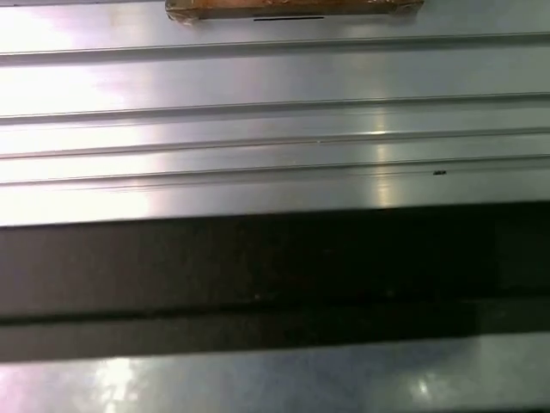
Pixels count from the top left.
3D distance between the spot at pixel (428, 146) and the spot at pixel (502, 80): 6.3 centimetres
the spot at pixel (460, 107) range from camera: 21.4 centimetres
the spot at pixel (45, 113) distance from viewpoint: 20.6 centimetres
